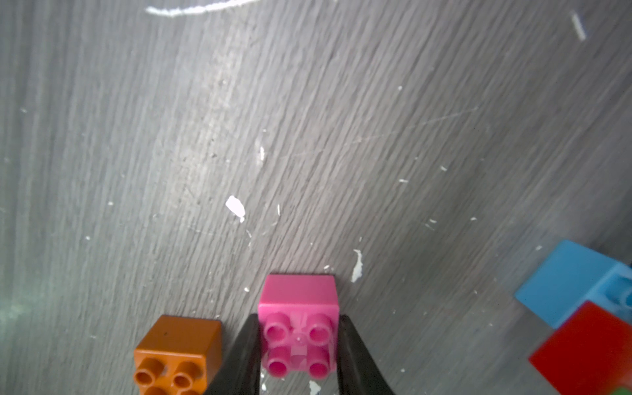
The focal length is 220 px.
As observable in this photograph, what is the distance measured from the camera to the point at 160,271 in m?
0.104

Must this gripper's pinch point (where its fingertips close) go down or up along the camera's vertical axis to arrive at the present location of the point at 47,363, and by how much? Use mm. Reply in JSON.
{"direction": "down", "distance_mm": 34}

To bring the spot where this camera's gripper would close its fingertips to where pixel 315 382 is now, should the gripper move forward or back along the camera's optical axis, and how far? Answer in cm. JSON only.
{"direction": "forward", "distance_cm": 2.4}

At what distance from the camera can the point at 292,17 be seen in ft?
0.250

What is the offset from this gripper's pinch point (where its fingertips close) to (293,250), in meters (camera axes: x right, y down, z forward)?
(-0.007, -0.029, 0.004)

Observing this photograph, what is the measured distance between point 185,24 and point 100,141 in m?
0.055

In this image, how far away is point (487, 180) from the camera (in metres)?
0.089

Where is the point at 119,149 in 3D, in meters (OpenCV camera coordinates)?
(-0.076, -0.019, 0.089)

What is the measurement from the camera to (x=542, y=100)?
0.267 feet

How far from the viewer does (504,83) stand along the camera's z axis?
0.263 ft

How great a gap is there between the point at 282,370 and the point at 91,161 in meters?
0.112

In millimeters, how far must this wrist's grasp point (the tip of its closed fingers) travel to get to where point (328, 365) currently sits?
15

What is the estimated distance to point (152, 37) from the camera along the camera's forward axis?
0.258 ft

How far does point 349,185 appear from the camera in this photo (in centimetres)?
9.1

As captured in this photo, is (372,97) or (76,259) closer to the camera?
(372,97)

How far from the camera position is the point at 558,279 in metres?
0.091

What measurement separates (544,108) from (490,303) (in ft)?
0.266

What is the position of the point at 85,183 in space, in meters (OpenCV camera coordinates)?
(-0.094, -0.006, 0.093)

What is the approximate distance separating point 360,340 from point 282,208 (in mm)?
54

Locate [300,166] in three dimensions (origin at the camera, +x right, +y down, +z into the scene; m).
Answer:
(-0.003, -0.012, 0.090)

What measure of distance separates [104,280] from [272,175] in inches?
3.76

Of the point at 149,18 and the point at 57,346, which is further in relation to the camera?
the point at 57,346

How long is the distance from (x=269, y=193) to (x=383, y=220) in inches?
1.96

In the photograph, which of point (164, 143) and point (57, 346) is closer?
point (164, 143)

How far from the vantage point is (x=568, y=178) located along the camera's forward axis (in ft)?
0.291
